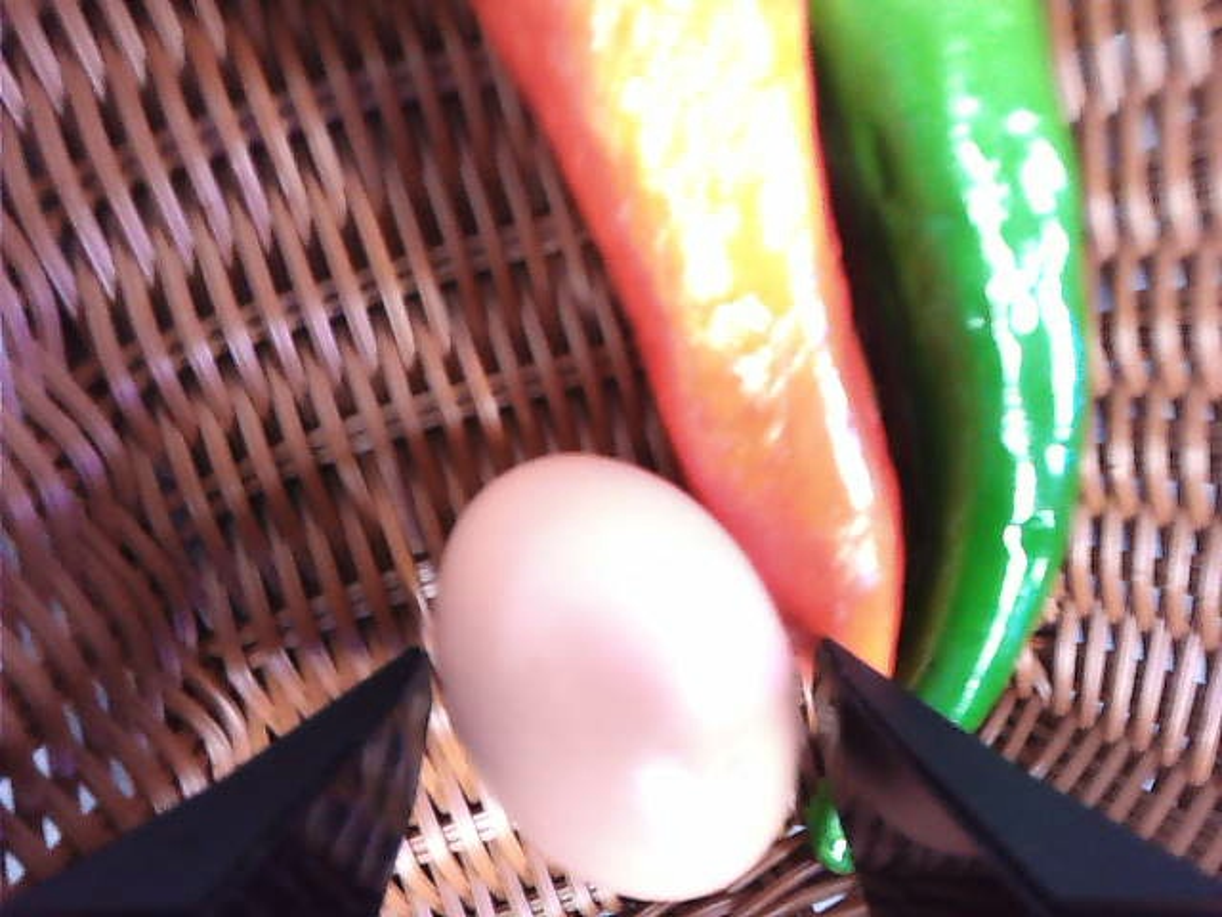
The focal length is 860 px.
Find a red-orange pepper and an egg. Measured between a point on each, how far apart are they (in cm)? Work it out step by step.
Red-orange pepper: at (673, 106), depth ~ 9.5 cm
Egg: at (613, 648), depth ~ 10.2 cm
Difference across the image ~ 6.1 cm
Depth difference = 10.2 - 9.5 = 0.7 cm
Distance = sqrt(difference across the image**2 + depth difference**2) = sqrt(6.1**2 + 0.7**2) = 6.1 cm
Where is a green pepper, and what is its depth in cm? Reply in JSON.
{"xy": [948, 144], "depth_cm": 11.0}
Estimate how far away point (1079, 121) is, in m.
0.123
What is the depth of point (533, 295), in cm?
12.9
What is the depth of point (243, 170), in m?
0.117
